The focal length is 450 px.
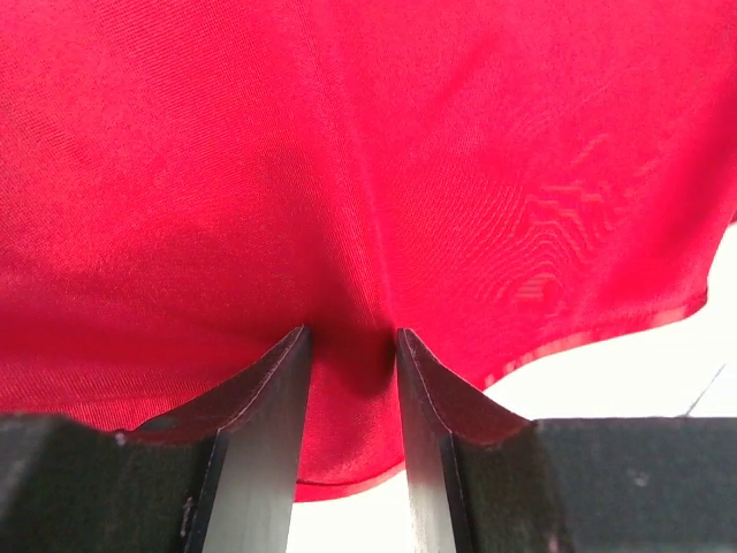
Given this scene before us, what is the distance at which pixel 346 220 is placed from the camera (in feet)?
0.43

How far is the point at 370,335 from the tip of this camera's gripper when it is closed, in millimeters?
6

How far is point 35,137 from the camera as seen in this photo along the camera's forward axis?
100 millimetres

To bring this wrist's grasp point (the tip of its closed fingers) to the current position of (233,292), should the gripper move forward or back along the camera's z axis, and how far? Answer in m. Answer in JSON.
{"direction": "back", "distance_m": 0.019}

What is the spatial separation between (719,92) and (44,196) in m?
0.24

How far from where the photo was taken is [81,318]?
116mm

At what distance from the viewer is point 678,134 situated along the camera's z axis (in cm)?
18.2

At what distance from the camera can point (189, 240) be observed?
0.12 m

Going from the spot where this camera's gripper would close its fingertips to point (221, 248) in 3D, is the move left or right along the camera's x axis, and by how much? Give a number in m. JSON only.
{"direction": "left", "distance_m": 0.035}

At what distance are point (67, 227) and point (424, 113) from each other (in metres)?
0.10

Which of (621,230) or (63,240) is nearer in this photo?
(63,240)

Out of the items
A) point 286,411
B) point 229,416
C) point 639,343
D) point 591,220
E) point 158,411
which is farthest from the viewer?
point 639,343

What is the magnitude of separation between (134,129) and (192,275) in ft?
0.13

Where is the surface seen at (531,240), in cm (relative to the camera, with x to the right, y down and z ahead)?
(6.1, -1.6, 17.1)

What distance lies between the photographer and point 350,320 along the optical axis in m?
0.15

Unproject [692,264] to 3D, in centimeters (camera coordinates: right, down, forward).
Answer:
(14.8, -0.8, 20.6)

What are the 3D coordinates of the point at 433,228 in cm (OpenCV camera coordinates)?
(2.1, -1.8, 15.2)

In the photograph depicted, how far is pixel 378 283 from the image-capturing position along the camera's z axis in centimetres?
14.6

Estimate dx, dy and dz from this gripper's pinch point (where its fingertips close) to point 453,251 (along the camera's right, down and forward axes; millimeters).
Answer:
(35, -29, 10)

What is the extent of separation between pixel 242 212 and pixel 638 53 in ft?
0.50

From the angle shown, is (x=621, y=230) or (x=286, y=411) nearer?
(x=286, y=411)

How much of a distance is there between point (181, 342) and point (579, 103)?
15.6cm

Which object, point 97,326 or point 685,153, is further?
point 685,153

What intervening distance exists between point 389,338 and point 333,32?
0.10m

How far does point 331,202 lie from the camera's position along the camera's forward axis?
12.9 cm

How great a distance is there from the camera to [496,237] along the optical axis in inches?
6.46

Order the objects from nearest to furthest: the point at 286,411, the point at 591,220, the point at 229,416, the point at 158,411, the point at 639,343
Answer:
the point at 229,416 < the point at 286,411 < the point at 158,411 < the point at 591,220 < the point at 639,343
